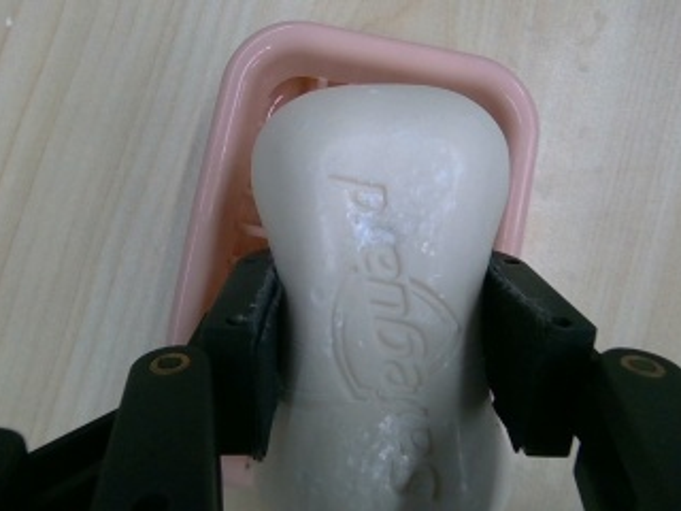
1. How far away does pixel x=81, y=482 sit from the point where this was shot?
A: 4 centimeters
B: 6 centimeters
B
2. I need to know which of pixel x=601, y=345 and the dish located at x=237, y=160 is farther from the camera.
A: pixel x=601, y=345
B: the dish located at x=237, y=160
A
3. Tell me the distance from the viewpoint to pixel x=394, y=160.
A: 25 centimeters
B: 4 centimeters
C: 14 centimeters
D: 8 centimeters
D
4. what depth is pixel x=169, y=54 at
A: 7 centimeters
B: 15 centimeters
B
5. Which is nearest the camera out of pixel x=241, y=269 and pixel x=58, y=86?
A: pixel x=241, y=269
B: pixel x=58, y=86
A
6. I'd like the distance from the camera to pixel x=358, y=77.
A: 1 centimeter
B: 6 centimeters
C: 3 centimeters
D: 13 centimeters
D
